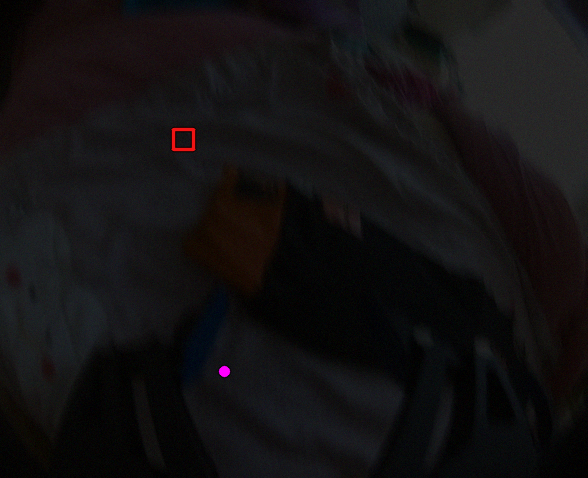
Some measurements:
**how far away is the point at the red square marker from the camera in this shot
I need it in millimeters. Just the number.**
152

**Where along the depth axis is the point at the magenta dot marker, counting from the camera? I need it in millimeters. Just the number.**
97

